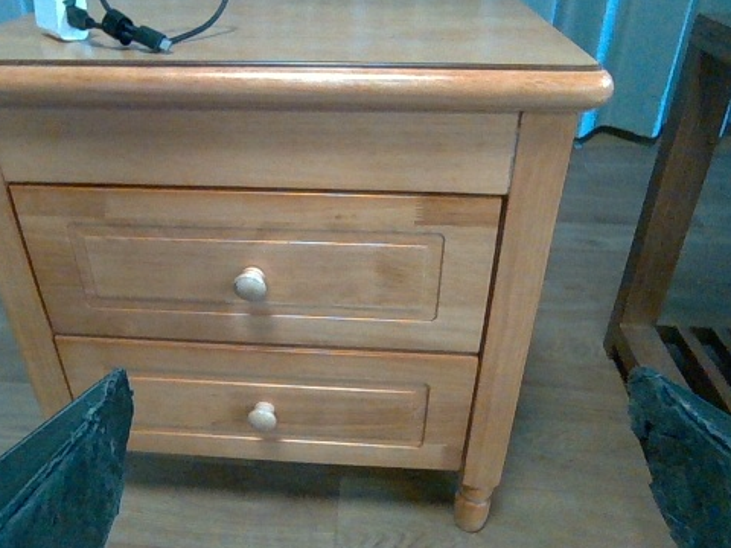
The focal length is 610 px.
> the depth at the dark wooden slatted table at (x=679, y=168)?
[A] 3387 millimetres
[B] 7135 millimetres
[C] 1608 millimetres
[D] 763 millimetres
[D] 763 millimetres
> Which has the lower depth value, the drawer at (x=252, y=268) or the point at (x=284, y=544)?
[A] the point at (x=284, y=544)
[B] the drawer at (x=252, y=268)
[B] the drawer at (x=252, y=268)
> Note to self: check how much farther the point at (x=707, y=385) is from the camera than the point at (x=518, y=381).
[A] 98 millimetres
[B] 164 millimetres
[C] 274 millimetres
[C] 274 millimetres
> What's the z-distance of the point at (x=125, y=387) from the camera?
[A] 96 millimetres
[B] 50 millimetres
[A] 96 millimetres
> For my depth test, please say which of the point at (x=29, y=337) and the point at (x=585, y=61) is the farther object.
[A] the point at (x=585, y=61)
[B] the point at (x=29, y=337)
[B] the point at (x=29, y=337)
